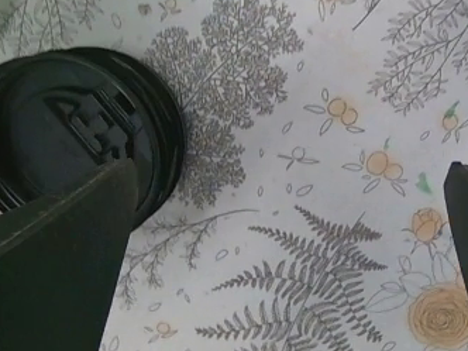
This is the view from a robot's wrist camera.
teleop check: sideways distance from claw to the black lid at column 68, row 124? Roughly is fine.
Left by 10 centimetres.

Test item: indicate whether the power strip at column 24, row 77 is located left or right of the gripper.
Not in frame.

